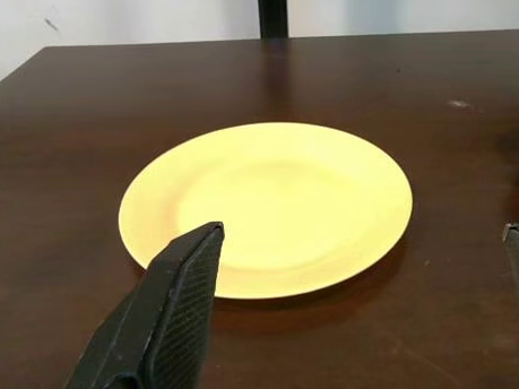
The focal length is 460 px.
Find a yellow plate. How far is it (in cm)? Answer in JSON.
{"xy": [312, 204], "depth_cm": 32.6}
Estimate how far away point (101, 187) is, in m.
0.354
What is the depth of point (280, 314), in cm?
25.2
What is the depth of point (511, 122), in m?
0.421
